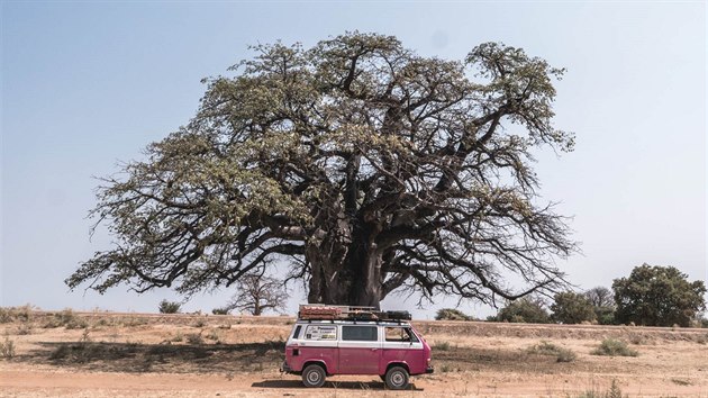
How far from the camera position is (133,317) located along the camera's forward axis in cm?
3872

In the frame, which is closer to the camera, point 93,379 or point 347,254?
point 93,379

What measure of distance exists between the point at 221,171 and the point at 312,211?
487cm

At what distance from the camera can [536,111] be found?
26.5 m

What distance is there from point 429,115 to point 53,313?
24321 mm

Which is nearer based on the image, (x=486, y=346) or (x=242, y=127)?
(x=242, y=127)

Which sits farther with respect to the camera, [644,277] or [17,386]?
[644,277]

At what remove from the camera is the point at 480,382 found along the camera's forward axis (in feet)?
69.1

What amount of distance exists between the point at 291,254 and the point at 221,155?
224 inches

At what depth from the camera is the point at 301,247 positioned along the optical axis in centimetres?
2861

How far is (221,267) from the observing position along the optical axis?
995 inches

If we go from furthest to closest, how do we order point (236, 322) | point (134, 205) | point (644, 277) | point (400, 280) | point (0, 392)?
1. point (644, 277)
2. point (236, 322)
3. point (400, 280)
4. point (134, 205)
5. point (0, 392)

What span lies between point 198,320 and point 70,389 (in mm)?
20108

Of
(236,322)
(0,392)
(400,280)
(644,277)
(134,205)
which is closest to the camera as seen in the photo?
(0,392)

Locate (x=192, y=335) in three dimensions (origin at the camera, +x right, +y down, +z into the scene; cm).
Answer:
(-717, 607, 3334)

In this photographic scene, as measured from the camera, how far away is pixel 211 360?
977 inches

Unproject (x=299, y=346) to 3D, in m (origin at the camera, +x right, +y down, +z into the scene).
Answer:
(-1.41, 3.83, 19.45)

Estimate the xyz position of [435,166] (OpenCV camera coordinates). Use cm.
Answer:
(279, -109, 2562)

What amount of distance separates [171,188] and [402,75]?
9.20 metres

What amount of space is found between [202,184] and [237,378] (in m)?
5.70

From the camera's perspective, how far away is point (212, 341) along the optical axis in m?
32.2

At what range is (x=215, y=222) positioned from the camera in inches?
853

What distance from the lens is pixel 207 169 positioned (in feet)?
72.2
